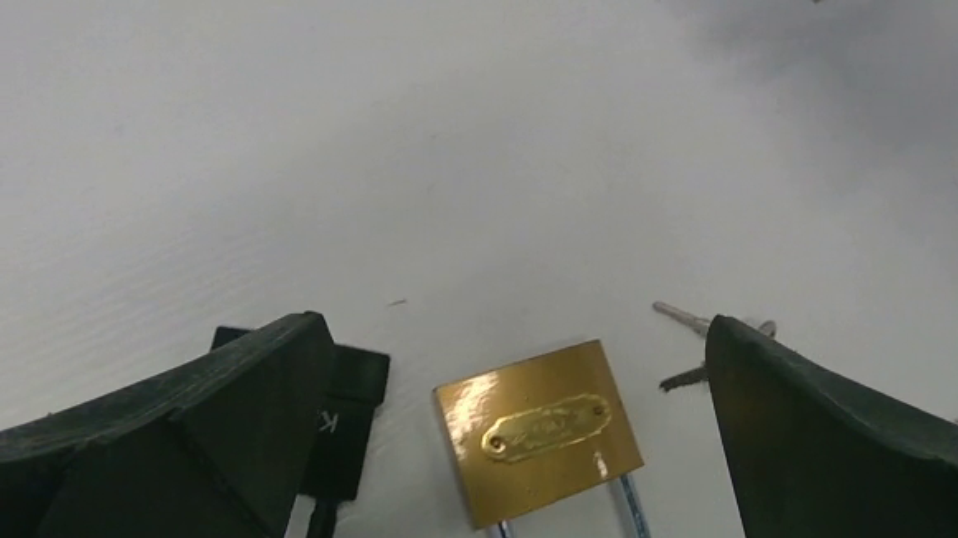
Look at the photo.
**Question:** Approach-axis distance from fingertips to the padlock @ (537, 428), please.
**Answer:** Close to 0.014 m.

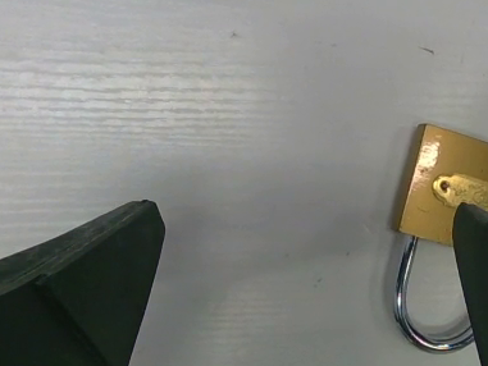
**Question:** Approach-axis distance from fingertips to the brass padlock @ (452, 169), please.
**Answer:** Close to 0.055 m.

